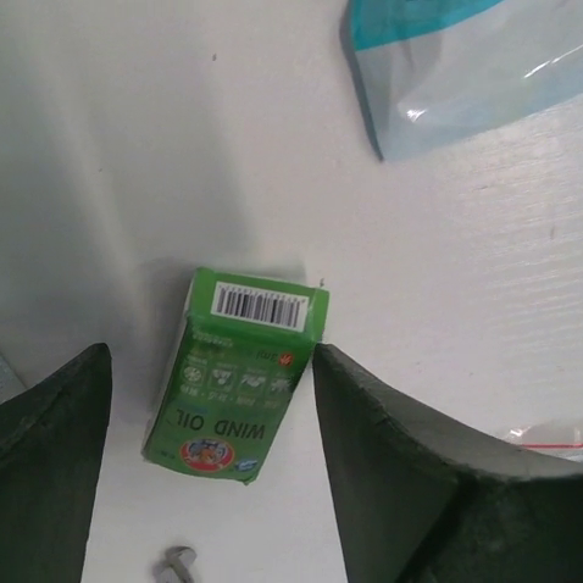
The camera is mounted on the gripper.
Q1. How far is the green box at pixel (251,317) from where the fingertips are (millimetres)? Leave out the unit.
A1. 29

